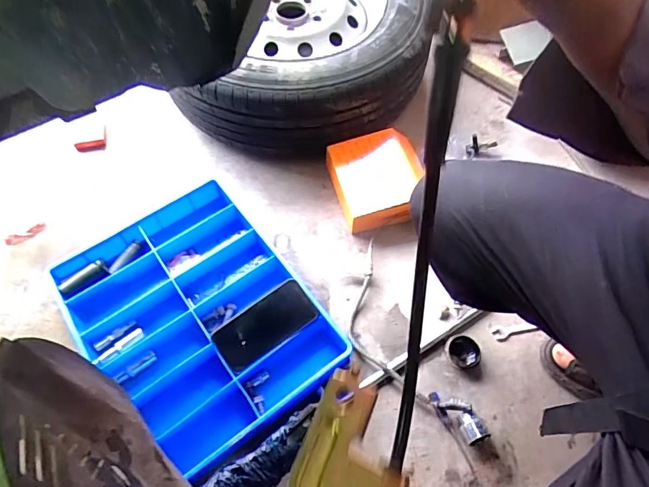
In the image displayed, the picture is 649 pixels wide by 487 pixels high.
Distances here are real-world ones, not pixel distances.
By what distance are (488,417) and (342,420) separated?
1.985ft

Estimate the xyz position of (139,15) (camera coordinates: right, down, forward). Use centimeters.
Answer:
(-15.1, -18.6, 36.4)

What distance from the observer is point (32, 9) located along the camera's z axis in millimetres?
328

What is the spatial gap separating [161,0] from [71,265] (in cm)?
57.4

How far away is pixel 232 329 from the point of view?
2.369 ft

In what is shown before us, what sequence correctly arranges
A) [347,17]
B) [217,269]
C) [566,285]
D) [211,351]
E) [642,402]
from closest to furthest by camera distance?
[642,402], [566,285], [211,351], [217,269], [347,17]

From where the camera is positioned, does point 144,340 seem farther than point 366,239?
No

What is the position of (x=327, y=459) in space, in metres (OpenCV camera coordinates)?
(0.001, 0.095, 0.195)

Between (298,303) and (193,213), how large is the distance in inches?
11.13

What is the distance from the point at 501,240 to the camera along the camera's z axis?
482mm

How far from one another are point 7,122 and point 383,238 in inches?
24.54

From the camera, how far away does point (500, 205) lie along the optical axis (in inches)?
19.00

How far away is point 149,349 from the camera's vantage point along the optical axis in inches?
28.65

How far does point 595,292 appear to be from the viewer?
0.441 m

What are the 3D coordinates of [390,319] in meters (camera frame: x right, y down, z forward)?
(0.117, 0.135, 0.786)

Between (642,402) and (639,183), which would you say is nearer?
(642,402)

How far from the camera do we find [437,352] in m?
0.760

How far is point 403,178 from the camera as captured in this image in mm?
1107

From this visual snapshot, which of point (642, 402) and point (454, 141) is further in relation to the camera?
point (454, 141)

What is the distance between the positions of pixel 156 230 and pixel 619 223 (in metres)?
0.736

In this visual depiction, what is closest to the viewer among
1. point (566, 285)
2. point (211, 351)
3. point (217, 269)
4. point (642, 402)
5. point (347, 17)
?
point (642, 402)

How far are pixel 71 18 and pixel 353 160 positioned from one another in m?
0.676

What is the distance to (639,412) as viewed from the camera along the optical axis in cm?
37.4
